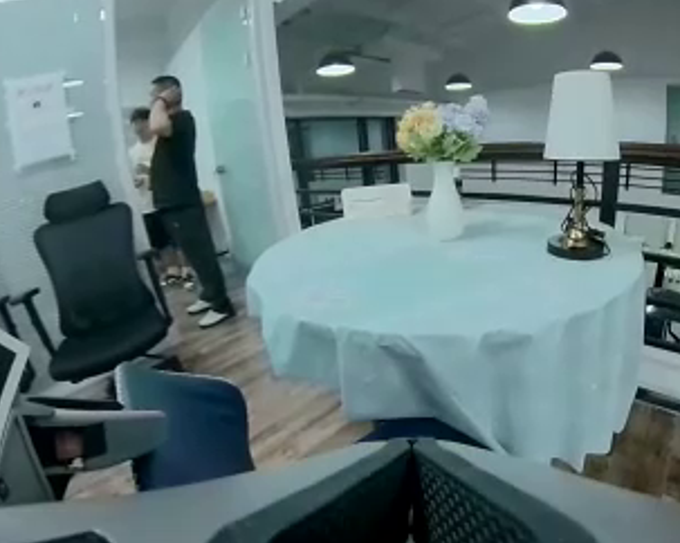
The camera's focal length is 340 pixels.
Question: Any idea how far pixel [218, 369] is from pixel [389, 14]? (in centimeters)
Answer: About 525.5 cm.

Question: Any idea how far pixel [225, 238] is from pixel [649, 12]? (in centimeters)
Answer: About 624.5 cm.

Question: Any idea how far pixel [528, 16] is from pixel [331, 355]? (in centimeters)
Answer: About 326.7 cm.

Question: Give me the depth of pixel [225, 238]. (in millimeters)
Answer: About 3388 mm.

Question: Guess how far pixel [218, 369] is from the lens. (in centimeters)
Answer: About 186.1 cm.

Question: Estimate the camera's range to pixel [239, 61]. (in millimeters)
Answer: About 2226 mm.

